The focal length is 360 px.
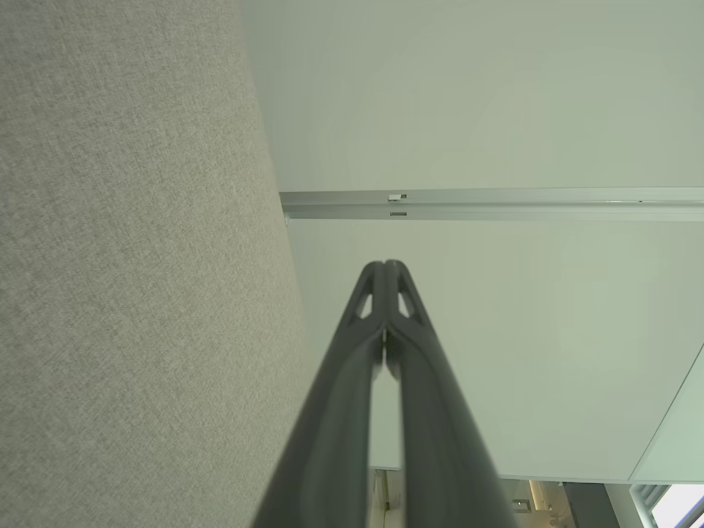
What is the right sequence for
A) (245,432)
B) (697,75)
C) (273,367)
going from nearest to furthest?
(245,432)
(273,367)
(697,75)

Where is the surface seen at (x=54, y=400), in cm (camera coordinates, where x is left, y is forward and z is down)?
(12.2, 15.1, 5.6)

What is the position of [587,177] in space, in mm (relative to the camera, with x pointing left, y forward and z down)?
(-417, 605, -153)

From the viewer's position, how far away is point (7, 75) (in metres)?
0.127

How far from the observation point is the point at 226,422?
0.927 ft

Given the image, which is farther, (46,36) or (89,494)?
(89,494)

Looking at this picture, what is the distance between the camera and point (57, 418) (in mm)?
153

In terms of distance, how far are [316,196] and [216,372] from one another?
0.515m

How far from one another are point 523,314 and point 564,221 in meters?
0.245

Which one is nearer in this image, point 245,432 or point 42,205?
point 42,205

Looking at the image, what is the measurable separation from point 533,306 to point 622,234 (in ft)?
0.770

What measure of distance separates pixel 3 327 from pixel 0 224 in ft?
0.122

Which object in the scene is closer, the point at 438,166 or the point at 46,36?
the point at 46,36

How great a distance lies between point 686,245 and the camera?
646mm

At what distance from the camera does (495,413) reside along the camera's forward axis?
1.011 metres

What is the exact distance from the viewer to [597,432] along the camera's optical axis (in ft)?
3.269

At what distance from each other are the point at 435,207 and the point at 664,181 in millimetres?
400

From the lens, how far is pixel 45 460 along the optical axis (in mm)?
148

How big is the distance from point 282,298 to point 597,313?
732 mm

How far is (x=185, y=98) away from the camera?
230mm

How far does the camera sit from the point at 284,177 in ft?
2.369

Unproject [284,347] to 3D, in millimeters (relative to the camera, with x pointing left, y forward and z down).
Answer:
(74, 409, 93)

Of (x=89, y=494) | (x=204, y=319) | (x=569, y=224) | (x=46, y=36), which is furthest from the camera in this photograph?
(x=569, y=224)
